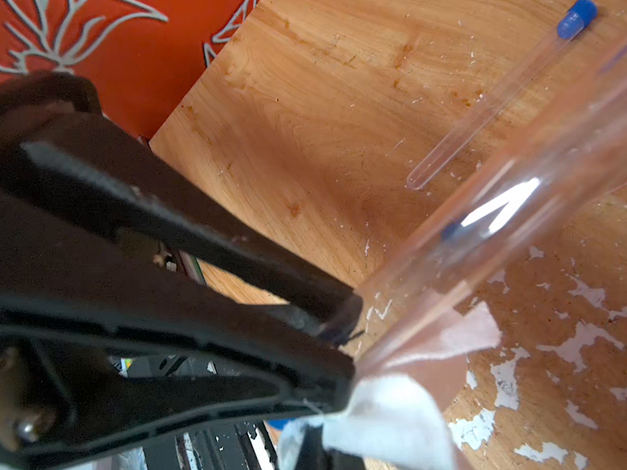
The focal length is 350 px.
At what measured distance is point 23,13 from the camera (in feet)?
1.559

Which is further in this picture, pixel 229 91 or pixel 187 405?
pixel 229 91

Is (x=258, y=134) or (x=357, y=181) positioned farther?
(x=258, y=134)

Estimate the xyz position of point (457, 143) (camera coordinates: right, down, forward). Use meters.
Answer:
(0.108, -0.063, 0.258)

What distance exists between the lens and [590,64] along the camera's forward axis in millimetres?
224

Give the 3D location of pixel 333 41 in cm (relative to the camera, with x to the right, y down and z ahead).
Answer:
(2.4, -20.3, 39.7)

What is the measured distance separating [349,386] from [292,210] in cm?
26.7

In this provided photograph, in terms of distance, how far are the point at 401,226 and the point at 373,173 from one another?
5.7 cm

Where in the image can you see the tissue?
[387, 419]

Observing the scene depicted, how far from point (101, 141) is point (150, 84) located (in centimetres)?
59.6

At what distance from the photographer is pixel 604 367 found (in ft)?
0.548

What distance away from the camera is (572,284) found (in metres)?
0.187

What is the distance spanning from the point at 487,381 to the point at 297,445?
152 mm

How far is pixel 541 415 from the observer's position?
17.4 centimetres

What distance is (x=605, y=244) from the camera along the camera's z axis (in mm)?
185

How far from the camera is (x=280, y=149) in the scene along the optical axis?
379mm

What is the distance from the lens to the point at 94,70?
1.787ft

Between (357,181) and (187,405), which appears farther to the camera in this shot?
(357,181)
